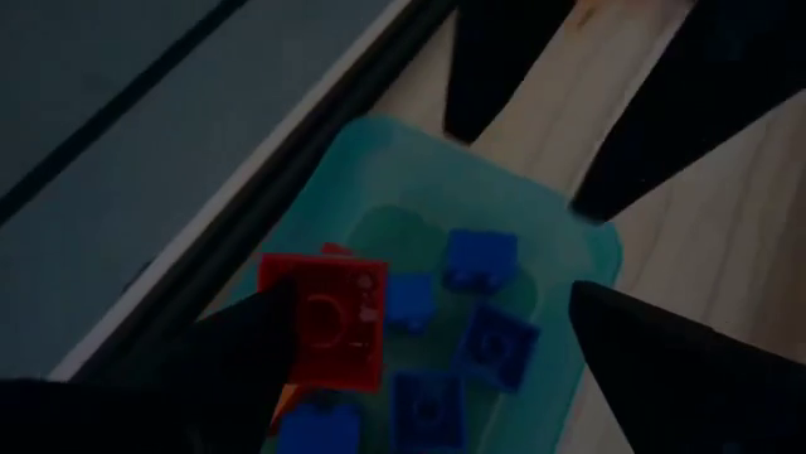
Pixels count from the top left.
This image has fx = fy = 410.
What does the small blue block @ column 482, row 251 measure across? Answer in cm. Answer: That'd be about 3.2 centimetres.
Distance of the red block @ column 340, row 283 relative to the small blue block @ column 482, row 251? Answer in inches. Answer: Estimated: 4.1 inches.
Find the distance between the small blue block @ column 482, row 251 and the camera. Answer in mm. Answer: Close to 189 millimetres.
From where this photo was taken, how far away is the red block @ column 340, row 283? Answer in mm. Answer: Approximately 99 millimetres.
